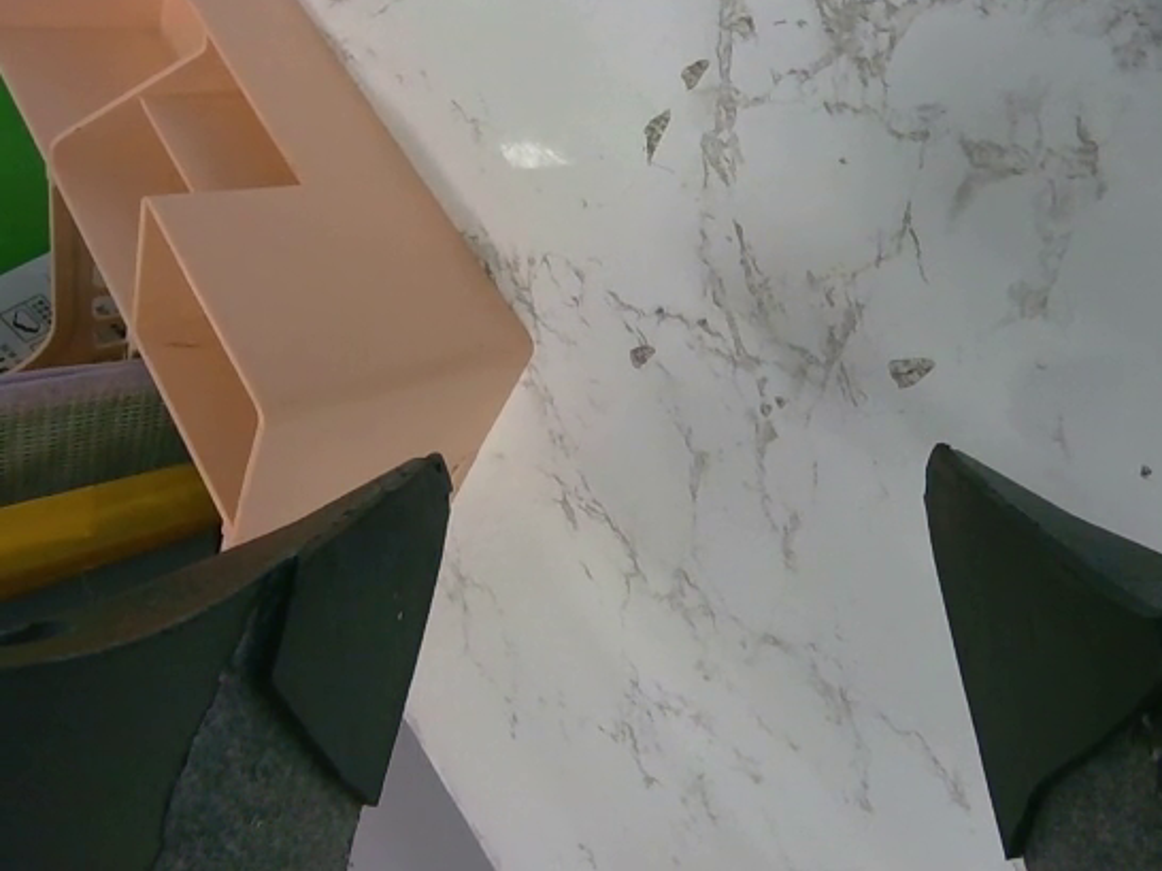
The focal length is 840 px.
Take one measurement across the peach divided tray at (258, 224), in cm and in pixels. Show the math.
Actual size ≈ 10.8 cm
Edges: (83, 240), (360, 95)
Size in the image = √((360 − 83)² + (240 − 95)²) = 313 px
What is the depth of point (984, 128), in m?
0.16
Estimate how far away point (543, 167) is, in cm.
25.3
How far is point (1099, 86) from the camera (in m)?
0.15
